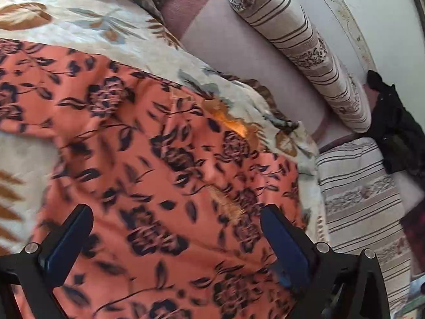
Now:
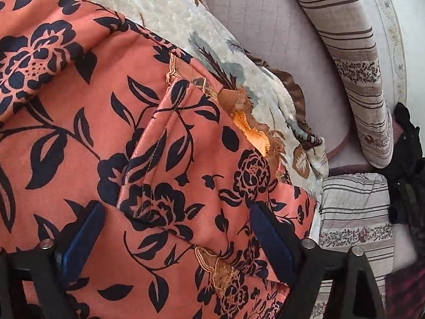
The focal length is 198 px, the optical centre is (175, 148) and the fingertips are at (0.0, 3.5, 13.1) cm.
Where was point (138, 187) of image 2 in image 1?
[169, 148]
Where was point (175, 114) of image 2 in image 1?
[179, 115]
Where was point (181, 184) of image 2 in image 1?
[191, 149]
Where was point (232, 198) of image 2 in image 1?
[223, 158]
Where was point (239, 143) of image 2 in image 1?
[220, 127]
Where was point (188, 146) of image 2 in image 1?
[189, 130]
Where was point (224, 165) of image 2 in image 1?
[213, 140]
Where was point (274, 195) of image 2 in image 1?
[258, 161]
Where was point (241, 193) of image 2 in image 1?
[229, 156]
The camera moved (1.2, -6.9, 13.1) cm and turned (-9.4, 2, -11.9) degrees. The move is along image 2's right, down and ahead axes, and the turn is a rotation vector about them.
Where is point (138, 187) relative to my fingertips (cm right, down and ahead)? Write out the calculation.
In image 1: (169, 148)
Lens distortion: small
Corrected for the turn = (169, 148) rotated by (9.4, -2, 11.9) degrees = (166, 113)
Shift in y = 113 - 187 = -74 px
Pixels from centre = 113 - 148 = -35 px
Depth = (focal length · move down - pixels from centre · move ahead) / shift = (198 · (-6.9) - (-35) · 13.1) / (-74) = (-1366.2 - (-458.5)) / (-74) = -907.7 / (-74) = 12.3 cm
Right of the camera = (x - centre x) · depth / focal length = (138 - 175) · 12.3 / 198 = -2.3 cm
Down from the camera = (y - centre y) · depth / focal length = (187 - 148) · 12.3 / 198 = 2.4 cm
From the fingertips = (right, down, depth) - fingertips = (-2.3, 2.4, 12.3) - (0.0, 3.5, 13.1) = (-2.3, -1.1, -0.8) cm
Between the fingers? maybe
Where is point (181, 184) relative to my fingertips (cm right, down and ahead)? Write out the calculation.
In image 1: (191, 149)
Lens distortion: small
Corrected for the turn = (191, 149) rotated by (9.4, -2, 11.9) degrees = (187, 119)
Shift in y = 119 - 184 = -65 px
Pixels from centre = 119 - 148 = -29 px
Depth = (focal length · move down - pixels from centre · move ahead) / shift = (198 · (-6.9) - (-29) · 13.1) / (-65) = (-1366.2 - (-379.9)) / (-65) = -986.3 / (-65) = 15.2 cm
Right of the camera = (x - centre x) · depth / focal length = (181 - 175) · 15.2 / 198 = 0.5 cm
Down from the camera = (y - centre y) · depth / focal length = (184 - 148) · 15.2 / 198 = 2.8 cm
From the fingertips = (right, down, depth) - fingertips = (0.5, 2.8, 15.2) - (0.0, 3.5, 13.1) = (0.5, -0.7, 2.1) cm
Between the fingers? no
